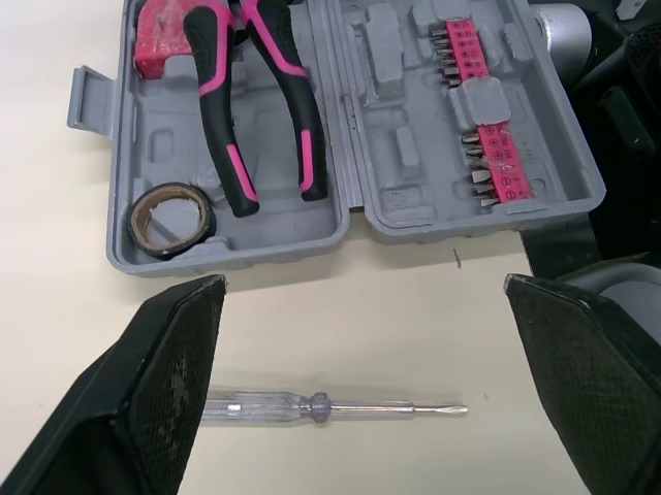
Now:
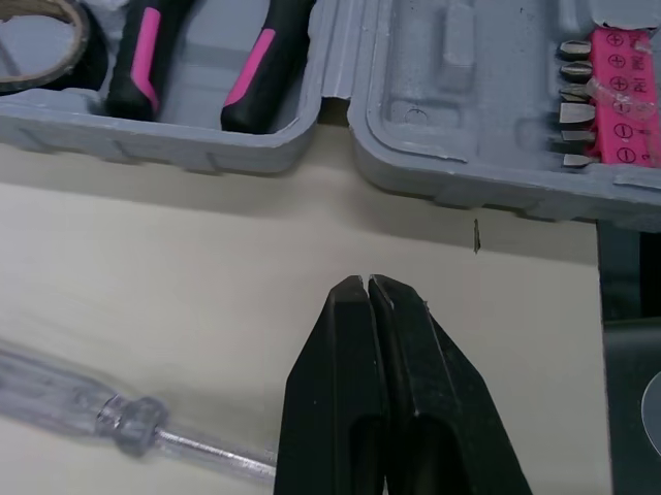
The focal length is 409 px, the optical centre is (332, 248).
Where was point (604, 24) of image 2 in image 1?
[481, 124]
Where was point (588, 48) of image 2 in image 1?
[477, 137]
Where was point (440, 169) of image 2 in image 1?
[420, 231]
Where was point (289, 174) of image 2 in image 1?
[337, 249]
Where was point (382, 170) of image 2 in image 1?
[390, 238]
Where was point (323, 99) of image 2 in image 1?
[349, 209]
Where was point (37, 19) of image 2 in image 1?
[172, 202]
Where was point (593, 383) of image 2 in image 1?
hidden
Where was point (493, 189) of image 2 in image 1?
[448, 232]
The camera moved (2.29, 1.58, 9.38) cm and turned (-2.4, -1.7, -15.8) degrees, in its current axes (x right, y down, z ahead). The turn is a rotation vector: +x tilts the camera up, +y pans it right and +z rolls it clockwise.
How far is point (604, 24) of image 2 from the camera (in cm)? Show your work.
Same point in image 1: (481, 124)
Lens distortion: small
Without the rotation = (481, 124) rotated by (2.4, 1.7, 15.8) degrees = (528, 152)
Disparity in y = 152 - 24 = 128 px
Pixels from centre = 152 - 248 = -96 px
Depth = (focal length · move down - pixels from centre · move ahead) / disparity = (409 · 1.58 - (-96) · 9.38) / 128 = (646.22 - (-900.48)) / 128 = 1546.7 / 128 = 12.1 cm
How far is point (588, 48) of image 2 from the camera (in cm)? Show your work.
Same point in image 1: (477, 137)
Lens distortion: small
Without the rotation = (477, 137) rotated by (2.4, 1.7, 15.8) degrees = (520, 164)
Disparity in y = 164 - 48 = 116 px
Pixels from centre = 164 - 248 = -84 px
Depth = (focal length · move down - pixels from centre · move ahead) / disparity = (409 · 1.58 - (-84) · 9.38) / 116 = (646.22 - (-787.92)) / 116 = 1434.14 / 116 = 12.4 cm
